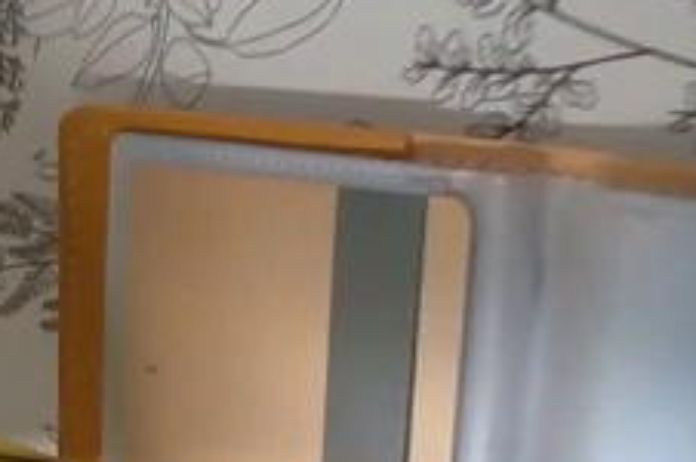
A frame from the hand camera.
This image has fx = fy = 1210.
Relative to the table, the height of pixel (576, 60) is 0.0 cm.
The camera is 13.8 cm above the table.
